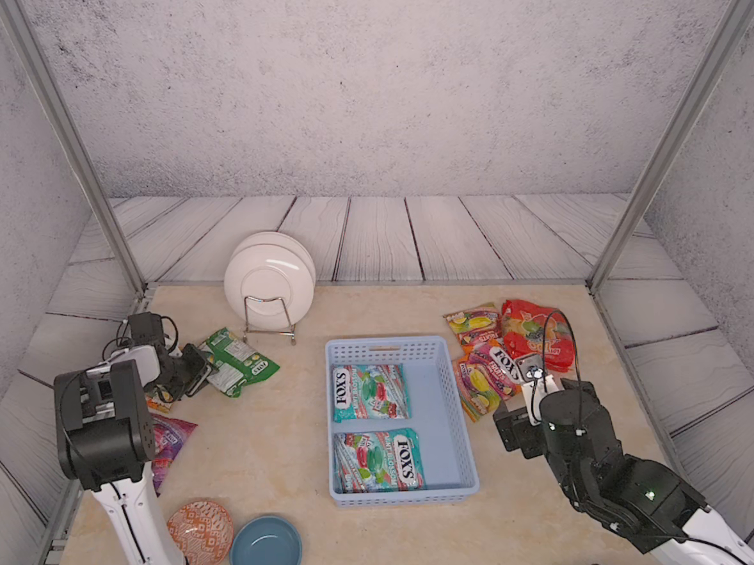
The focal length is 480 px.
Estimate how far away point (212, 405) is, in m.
1.024
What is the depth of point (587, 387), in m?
0.658
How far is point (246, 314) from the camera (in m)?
1.074
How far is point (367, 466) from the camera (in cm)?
89.2
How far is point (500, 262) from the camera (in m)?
1.226
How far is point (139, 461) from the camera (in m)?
0.563
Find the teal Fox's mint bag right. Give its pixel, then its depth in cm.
(370, 390), 100.2 cm
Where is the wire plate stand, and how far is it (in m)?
(292, 336), 1.103 m
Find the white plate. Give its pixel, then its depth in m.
(269, 278), 1.032 m
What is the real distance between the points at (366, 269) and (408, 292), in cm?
12.2
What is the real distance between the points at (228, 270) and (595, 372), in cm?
84.0
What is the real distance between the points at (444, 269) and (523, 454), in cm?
65.2
